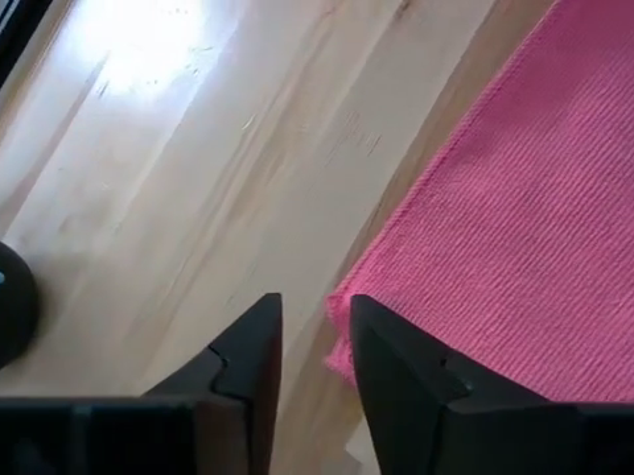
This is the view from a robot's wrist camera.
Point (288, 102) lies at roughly 9.3 inches from the camera.
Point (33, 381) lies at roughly 9.7 inches from the camera.
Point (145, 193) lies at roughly 10.0 inches from the camera.
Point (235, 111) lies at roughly 9.7 inches from the camera.
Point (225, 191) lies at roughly 9.3 inches from the camera.
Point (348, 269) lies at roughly 8.1 inches from the camera.
